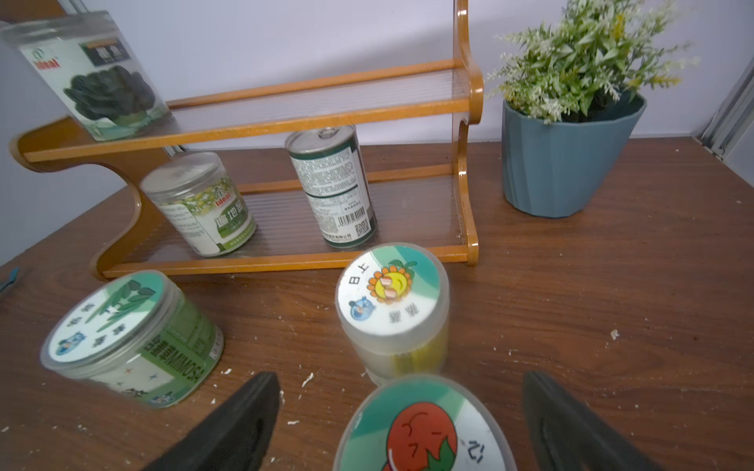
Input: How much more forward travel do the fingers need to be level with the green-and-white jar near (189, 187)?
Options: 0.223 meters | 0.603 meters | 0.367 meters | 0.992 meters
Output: 0.223 meters
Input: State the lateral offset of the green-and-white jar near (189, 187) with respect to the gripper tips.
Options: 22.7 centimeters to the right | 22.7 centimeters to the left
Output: 22.7 centimeters to the left
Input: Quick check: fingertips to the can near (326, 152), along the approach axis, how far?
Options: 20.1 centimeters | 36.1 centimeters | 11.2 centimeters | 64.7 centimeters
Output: 20.1 centimeters
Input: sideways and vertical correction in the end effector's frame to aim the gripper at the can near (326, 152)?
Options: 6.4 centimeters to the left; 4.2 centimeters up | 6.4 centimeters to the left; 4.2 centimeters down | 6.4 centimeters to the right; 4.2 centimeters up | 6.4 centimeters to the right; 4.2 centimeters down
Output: 6.4 centimeters to the left; 4.2 centimeters up
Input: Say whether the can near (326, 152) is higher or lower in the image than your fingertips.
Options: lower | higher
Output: higher
